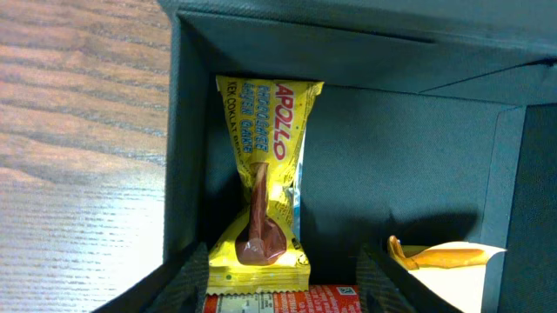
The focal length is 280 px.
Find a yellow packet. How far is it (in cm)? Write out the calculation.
Pixel: (258, 260)
Edges: (260, 291), (269, 80)
Span in pixels = √((269 - 260)² + (291 - 80)²) = 211 px
Actual span ≈ 9.6 cm
Distance = focal length × actual span / span in pixels = 280 × 9.6 / 211 = 12.7 cm
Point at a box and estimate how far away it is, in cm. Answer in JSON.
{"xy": [430, 156], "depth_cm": 17.0}
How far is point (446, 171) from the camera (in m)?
0.172
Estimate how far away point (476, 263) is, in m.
0.152
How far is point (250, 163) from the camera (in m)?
0.129
